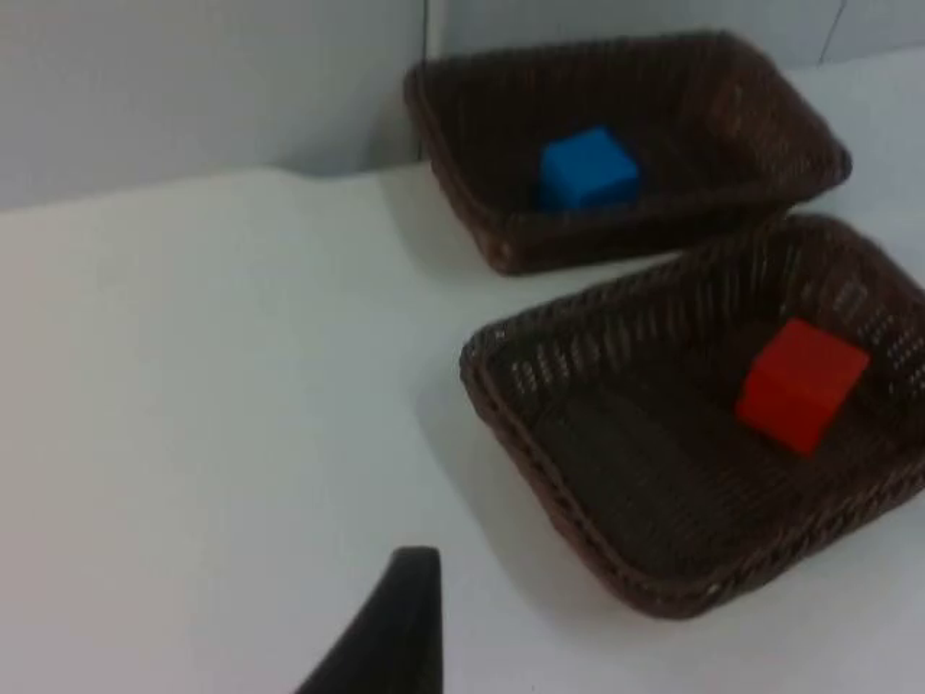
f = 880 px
After img = np.fliplr(img), which side of the red cube seen at (x=807, y=369) is the blue cube seen at (x=586, y=169) on, right or left? right
From the camera's view, the space between the blue cube seen at (x=586, y=169) and the red cube seen at (x=807, y=369) lies on which side of the red cube seen at (x=807, y=369), right or left? left
